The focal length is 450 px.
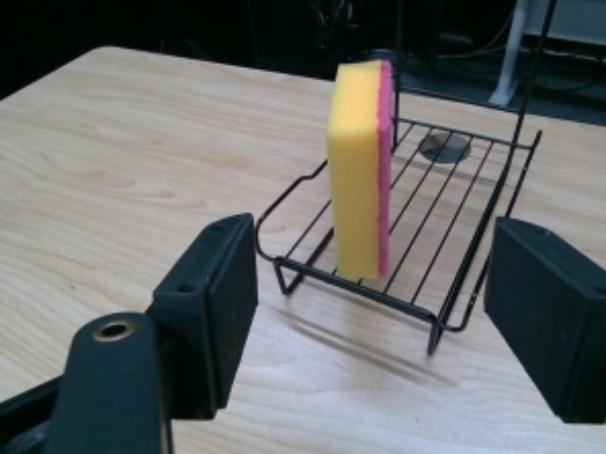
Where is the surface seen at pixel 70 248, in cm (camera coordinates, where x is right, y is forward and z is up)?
(-19.2, 38.3, -1.8)

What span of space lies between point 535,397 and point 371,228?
0.14m

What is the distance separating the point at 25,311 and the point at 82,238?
75 mm

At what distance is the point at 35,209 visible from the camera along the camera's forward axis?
0.43 meters

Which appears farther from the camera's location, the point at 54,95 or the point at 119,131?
the point at 54,95

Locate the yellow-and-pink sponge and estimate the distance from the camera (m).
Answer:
[359, 172], 0.216 m

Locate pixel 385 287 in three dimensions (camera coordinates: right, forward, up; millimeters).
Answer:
(59, 312, -43)

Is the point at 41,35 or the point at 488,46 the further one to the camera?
the point at 488,46

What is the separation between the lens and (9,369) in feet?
1.01

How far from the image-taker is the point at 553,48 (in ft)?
5.65

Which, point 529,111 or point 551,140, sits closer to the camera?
point 551,140

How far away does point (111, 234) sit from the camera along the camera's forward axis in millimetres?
390

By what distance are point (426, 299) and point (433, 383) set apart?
0.200 ft

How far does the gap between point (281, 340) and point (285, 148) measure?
0.716ft

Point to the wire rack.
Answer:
(473, 203)

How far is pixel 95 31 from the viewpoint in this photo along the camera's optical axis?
1388 mm

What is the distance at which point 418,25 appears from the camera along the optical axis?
174.2cm

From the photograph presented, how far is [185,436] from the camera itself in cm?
25.8

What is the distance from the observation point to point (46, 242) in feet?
1.29
